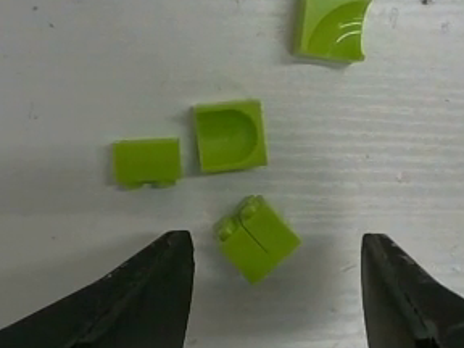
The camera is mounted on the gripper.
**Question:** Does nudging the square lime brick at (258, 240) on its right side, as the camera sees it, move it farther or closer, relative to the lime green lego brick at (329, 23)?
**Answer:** farther

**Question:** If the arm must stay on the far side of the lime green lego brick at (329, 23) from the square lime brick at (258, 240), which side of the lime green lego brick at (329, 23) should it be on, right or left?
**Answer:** right

